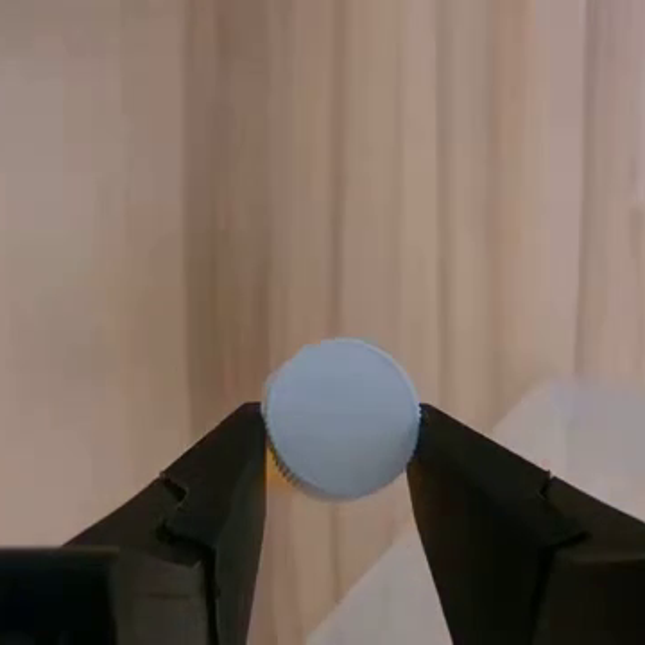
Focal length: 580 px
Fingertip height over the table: 8.9 cm
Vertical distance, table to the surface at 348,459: 11.1 cm
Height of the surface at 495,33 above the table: 0.0 cm
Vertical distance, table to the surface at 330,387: 10.6 cm
